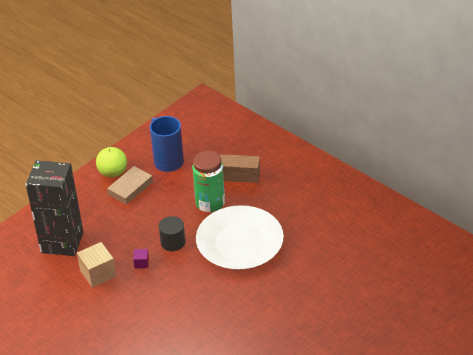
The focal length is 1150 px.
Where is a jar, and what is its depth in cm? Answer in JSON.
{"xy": [208, 181], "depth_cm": 239.2}
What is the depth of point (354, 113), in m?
2.649
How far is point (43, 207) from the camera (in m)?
2.293
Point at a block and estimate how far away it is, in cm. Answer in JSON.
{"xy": [241, 168], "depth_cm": 249.7}
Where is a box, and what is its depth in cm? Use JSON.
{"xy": [55, 208], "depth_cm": 228.9}
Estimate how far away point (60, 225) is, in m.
2.322
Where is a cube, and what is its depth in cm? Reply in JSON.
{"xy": [140, 258], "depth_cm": 233.2}
